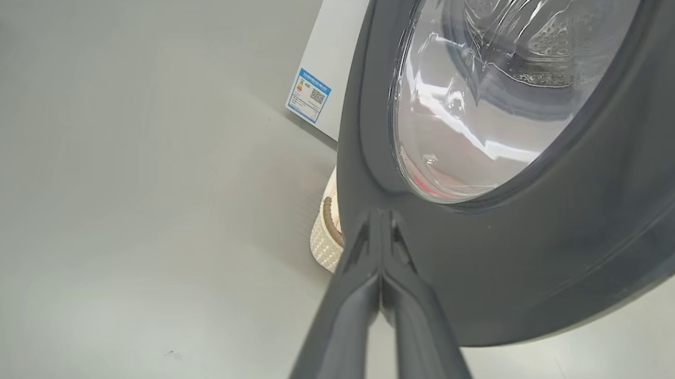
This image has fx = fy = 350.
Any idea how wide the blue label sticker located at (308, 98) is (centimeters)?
6.2
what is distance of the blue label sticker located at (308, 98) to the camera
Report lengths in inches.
24.0
